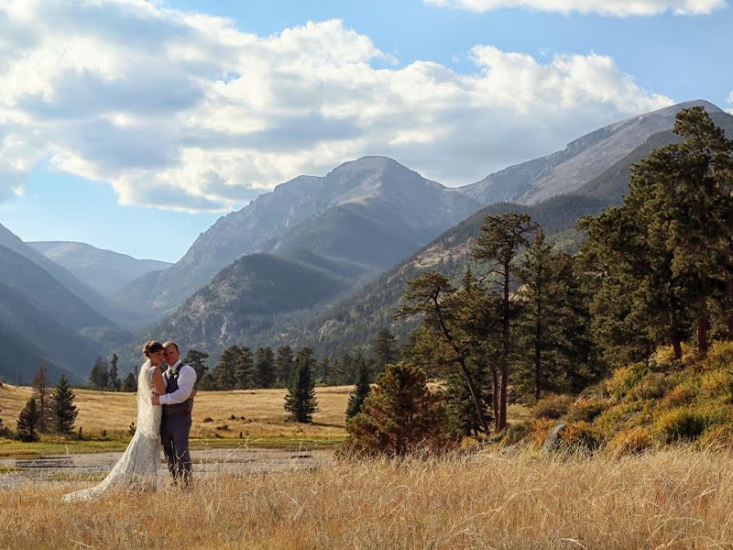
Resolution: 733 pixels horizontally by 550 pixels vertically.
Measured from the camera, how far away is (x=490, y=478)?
766 centimetres

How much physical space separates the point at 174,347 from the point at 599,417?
16189mm

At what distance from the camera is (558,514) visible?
19.0 ft

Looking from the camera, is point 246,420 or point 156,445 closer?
point 156,445

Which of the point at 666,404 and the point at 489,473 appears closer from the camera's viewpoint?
the point at 489,473

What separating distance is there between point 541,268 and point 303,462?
119ft

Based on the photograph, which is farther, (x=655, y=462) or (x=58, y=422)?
(x=58, y=422)

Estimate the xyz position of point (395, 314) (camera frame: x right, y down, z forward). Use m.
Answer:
(1.51, 2.08, 34.04)

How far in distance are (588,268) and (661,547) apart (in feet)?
111

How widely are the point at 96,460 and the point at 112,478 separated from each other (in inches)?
1269

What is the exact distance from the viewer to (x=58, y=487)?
30.2ft

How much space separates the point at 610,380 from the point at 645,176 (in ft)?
29.5

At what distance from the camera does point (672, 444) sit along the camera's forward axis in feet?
39.0

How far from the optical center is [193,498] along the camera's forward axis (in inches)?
284

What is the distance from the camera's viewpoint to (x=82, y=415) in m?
72.4

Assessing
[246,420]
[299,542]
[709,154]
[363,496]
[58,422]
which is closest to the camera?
[299,542]

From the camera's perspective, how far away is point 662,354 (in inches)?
1109

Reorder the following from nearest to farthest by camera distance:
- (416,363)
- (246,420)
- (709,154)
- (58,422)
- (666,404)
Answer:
(666,404) → (709,154) → (416,363) → (58,422) → (246,420)

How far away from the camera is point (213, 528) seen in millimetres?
6027

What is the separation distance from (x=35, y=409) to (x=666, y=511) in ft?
204

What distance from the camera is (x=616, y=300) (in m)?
36.3

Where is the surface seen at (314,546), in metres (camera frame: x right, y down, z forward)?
(-0.42, 2.20, 5.27)

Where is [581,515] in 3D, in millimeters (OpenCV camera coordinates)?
(1872, 2097, 5685)
